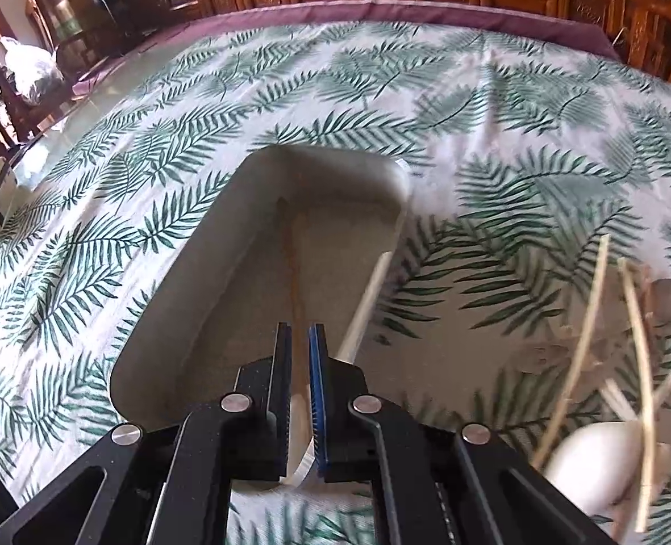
Judging by depth only, is the point at (461,177) nearer to the viewer than the point at (192,179)?
yes

The point at (572,249): more than 400 millimetres from the lens or not?
no

Can you tell how much farther the camera is from the point at (515,133) than from the point at (155,340)?
around 101 millimetres

The point at (103,479) and the point at (336,485): how much farther off is the second one?
around 118 millimetres

I'd like to know the distance between the point at (336,485) and the point at (192,179).
around 301 millimetres

